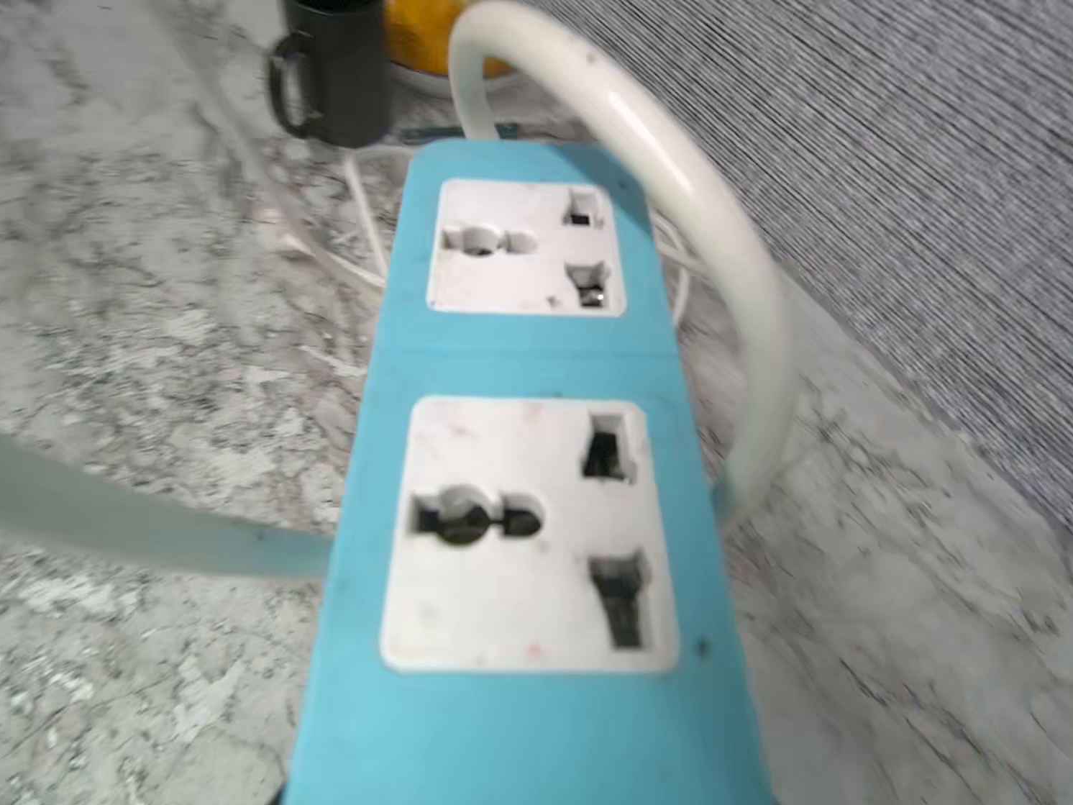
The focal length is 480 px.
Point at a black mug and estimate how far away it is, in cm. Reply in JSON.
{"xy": [331, 49], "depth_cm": 38.8}
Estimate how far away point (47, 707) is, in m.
0.217
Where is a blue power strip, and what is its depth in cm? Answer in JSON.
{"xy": [575, 747], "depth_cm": 4.9}
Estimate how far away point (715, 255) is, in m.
0.070
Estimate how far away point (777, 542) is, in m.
0.325
